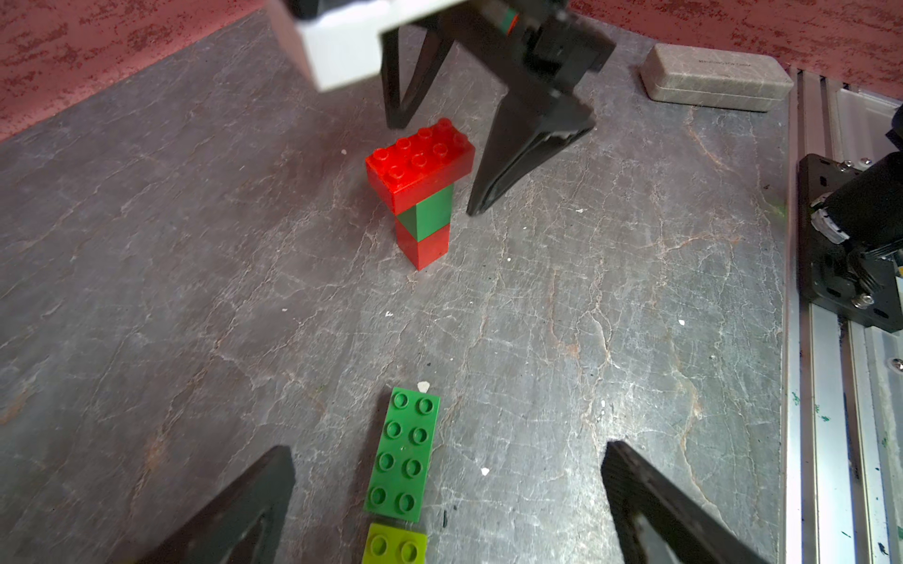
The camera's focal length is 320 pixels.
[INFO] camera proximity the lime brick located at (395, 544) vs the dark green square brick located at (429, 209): lime brick
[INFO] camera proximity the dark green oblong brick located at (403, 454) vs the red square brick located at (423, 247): dark green oblong brick
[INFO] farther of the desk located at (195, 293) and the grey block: grey block
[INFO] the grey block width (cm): 7.0
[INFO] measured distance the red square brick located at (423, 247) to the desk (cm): 18.1
